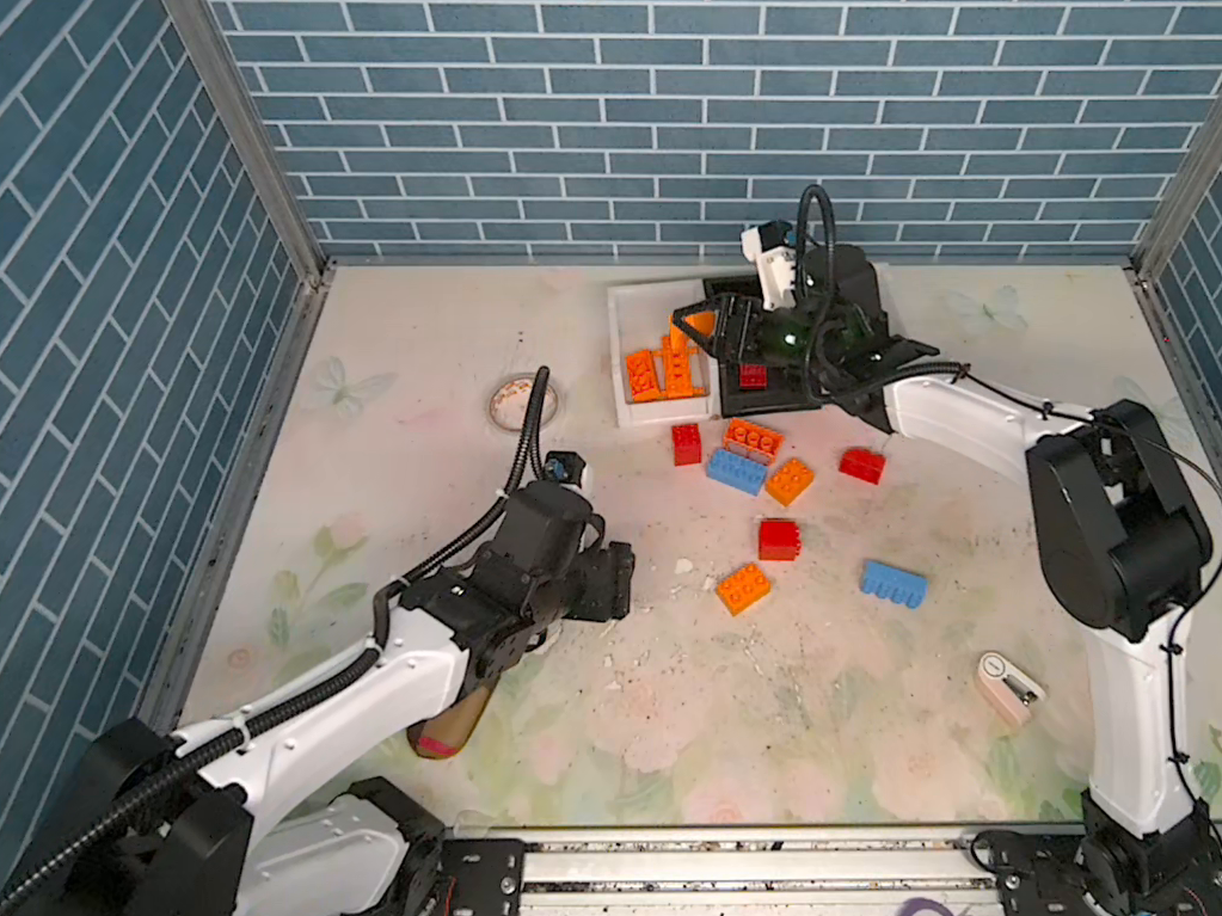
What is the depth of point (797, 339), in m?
0.837
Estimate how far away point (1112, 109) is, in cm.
108.1
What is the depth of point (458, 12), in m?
0.980
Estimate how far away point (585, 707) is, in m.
0.853
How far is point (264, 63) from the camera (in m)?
1.028
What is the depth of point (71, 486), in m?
0.786
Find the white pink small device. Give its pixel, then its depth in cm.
(1007, 686), 84.8 cm
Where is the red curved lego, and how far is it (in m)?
(853, 462), 1.005 m
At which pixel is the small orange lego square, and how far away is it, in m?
(791, 480), 0.993 m
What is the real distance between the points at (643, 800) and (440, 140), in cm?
79.1
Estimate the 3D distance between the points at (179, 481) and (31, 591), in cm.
22.8
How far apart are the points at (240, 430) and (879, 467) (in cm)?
78.6
